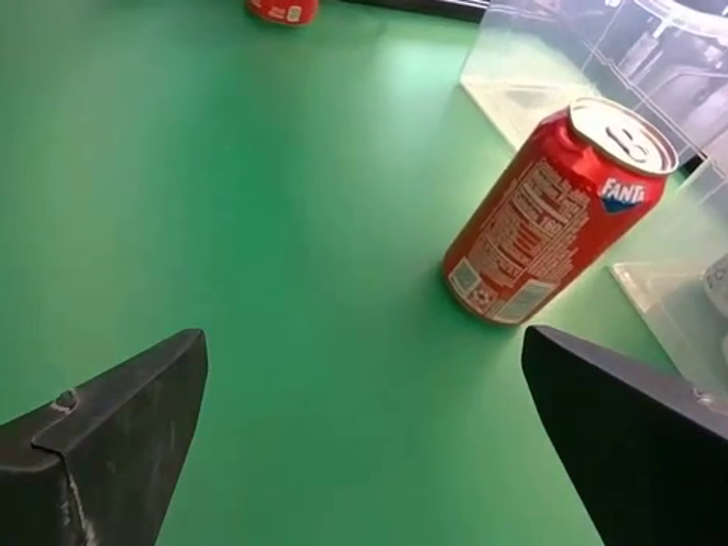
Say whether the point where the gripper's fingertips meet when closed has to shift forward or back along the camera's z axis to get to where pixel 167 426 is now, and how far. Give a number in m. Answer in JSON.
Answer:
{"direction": "back", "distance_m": 0.026}

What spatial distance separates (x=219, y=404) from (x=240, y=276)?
0.237 ft

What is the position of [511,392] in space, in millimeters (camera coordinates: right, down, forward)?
(81, 66, 277)

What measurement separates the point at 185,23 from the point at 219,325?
0.952 feet

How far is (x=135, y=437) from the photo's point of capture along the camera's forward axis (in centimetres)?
7.3

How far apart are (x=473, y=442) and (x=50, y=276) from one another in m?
0.220

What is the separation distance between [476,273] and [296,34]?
0.980 feet

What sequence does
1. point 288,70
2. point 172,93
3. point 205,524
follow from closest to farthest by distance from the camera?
point 205,524
point 172,93
point 288,70

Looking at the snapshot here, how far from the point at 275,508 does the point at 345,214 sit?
182 mm

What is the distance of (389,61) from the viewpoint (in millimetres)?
468

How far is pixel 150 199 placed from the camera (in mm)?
270

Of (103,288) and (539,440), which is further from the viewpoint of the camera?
(539,440)

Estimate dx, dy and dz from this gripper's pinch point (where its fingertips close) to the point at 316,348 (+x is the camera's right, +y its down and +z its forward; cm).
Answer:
(-2.8, 1.9, 14.1)

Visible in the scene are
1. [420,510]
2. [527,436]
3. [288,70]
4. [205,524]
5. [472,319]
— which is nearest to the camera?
[205,524]

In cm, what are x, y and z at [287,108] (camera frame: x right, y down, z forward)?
(-5.8, -12.4, 36.7)

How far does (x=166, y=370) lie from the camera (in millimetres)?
82

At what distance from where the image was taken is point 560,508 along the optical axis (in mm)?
244

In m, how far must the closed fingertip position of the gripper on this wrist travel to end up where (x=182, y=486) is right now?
0.128

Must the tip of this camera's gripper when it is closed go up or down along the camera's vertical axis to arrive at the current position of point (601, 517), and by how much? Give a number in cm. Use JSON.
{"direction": "down", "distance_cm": 2.3}

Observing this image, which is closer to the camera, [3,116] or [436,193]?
[3,116]

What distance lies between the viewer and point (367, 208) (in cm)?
32.9

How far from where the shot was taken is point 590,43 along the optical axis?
0.366 meters

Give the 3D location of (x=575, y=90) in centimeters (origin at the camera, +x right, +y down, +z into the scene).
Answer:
(16.5, -14.4, 39.7)

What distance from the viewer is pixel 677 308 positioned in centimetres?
33.2

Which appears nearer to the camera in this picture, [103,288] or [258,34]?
[103,288]

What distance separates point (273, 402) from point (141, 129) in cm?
19.6

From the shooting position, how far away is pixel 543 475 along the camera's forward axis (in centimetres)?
25.2
